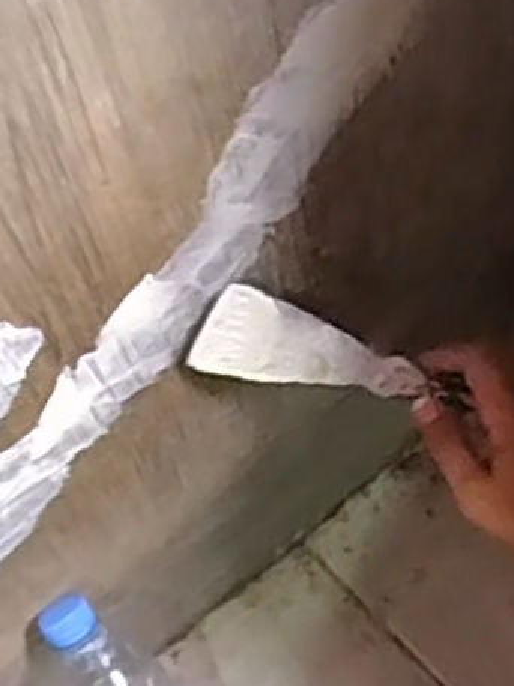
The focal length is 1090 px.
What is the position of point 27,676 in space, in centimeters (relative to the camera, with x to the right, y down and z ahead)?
(-15.1, 21.9, 70.2)

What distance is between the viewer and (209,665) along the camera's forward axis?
31.90 inches

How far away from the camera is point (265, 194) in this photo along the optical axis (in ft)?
1.725

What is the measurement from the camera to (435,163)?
0.613 metres

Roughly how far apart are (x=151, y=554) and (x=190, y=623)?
0.429ft

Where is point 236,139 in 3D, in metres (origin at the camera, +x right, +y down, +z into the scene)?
(-0.009, -0.088, 0.487)

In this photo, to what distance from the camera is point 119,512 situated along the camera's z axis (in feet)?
2.099

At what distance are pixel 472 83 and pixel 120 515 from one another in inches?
12.28

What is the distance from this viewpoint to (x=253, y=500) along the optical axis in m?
0.791

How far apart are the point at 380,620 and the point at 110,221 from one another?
0.474 m

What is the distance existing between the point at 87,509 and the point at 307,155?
23.3 centimetres

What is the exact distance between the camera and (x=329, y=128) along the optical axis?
52.5 cm

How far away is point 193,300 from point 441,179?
17.7 cm

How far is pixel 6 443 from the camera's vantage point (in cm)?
51.1

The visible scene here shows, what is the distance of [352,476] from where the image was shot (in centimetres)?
85.1

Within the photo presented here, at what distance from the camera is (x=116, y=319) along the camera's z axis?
1.686 ft

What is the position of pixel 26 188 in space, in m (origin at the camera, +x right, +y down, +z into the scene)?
(-0.087, -0.057, 0.421)
